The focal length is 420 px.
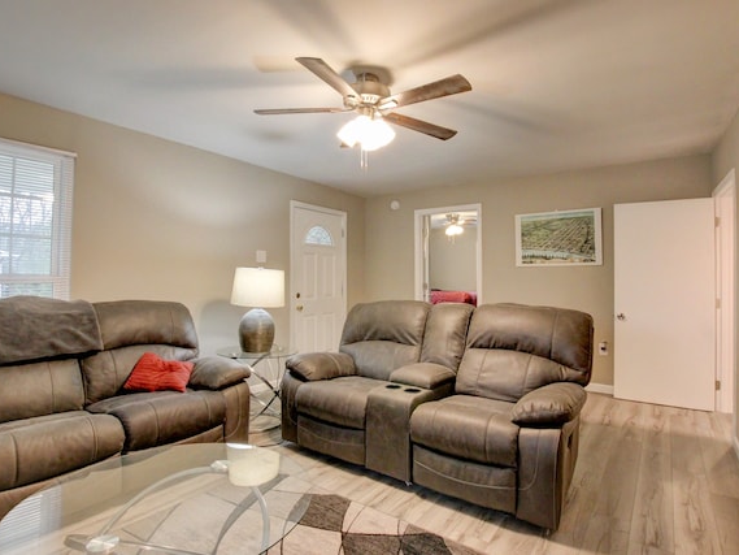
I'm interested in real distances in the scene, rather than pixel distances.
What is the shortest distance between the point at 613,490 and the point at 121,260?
3.72 metres

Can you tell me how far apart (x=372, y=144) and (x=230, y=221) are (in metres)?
2.11

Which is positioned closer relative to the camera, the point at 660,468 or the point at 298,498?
the point at 298,498

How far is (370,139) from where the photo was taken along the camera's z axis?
2476mm

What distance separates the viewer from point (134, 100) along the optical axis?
2834 mm

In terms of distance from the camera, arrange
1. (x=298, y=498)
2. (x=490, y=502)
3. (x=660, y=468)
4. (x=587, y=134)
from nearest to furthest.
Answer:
1. (x=298, y=498)
2. (x=490, y=502)
3. (x=660, y=468)
4. (x=587, y=134)

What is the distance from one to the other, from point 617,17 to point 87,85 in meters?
2.95

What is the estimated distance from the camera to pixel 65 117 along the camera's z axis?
120 inches

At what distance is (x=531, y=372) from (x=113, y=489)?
87.9 inches

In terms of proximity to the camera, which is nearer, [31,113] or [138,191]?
[31,113]

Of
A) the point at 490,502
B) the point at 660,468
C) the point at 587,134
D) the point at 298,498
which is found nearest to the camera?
the point at 298,498

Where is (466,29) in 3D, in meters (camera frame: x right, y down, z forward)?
(0.47, -1.18, 1.98)

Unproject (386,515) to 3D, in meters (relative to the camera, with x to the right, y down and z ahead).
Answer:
(0.09, 1.23, 2.16)

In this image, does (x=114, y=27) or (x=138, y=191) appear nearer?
(x=114, y=27)

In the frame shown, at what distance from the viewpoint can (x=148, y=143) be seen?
3.49 meters

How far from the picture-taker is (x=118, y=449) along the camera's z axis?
87.3 inches

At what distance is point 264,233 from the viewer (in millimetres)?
4430

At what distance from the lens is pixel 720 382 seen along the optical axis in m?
3.64

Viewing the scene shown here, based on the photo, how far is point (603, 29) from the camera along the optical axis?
1.95 m

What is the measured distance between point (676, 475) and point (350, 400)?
2.07 meters

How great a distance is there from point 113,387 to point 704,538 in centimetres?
336

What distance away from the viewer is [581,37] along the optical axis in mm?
2013

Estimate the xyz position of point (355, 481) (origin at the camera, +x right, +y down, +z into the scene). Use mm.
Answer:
(-84, 1241, 2551)
